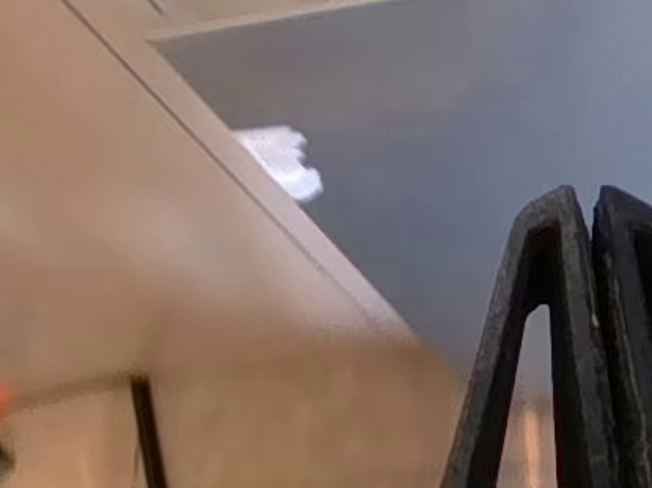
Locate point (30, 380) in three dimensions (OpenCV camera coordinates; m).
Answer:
(-0.372, 0.176, 1.385)

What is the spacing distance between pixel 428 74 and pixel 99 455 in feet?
3.357

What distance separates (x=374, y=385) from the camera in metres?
1.320

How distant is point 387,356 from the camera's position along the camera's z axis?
132.6cm

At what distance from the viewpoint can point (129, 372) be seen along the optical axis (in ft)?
4.519

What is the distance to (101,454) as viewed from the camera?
1.429m

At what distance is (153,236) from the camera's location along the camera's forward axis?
3.092 feet

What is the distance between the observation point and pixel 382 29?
0.513 metres

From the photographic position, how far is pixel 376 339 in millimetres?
1286

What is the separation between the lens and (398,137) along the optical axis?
0.602 meters

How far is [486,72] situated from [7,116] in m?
0.374

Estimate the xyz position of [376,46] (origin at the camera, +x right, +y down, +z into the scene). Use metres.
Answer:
(0.027, -0.102, 0.525)

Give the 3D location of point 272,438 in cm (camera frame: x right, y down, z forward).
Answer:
(-6.5, 25.2, 134.6)

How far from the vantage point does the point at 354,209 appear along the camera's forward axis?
0.684 metres
